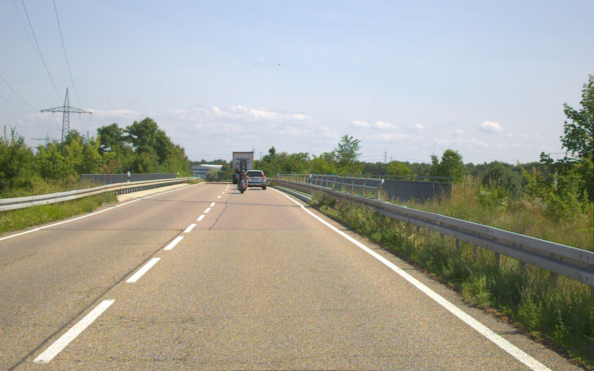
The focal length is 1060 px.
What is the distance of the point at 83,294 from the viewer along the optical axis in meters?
13.1

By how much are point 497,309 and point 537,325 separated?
1.59 meters

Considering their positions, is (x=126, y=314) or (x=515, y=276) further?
(x=515, y=276)

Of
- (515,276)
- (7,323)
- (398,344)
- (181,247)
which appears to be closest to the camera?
(398,344)

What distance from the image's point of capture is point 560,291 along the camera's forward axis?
431 inches

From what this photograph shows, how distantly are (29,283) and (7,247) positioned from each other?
22.9 ft

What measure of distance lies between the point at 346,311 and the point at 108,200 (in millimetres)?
31760

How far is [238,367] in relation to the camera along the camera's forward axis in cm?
833

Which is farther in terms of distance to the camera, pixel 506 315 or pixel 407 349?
pixel 506 315

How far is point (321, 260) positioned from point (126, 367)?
9.93 metres

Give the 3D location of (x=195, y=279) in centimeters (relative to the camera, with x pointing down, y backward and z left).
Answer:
(139, -1512, 142)

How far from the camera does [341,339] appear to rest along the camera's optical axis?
9.66 metres

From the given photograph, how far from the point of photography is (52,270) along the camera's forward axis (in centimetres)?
1610

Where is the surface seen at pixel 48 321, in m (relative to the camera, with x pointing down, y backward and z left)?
(1.41, -10.76, 2.51)

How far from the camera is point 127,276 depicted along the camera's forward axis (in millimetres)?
15336

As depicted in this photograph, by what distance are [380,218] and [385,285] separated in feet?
34.6

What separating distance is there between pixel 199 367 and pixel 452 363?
80.0 inches

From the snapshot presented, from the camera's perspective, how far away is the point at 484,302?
463 inches

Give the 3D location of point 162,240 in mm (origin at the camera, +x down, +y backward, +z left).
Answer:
(1275, -23223, 2895)

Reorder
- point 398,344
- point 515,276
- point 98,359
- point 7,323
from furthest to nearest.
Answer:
1. point 515,276
2. point 7,323
3. point 398,344
4. point 98,359

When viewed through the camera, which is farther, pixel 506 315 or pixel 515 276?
pixel 515 276

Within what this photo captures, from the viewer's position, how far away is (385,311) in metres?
11.6

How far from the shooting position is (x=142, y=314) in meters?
11.3
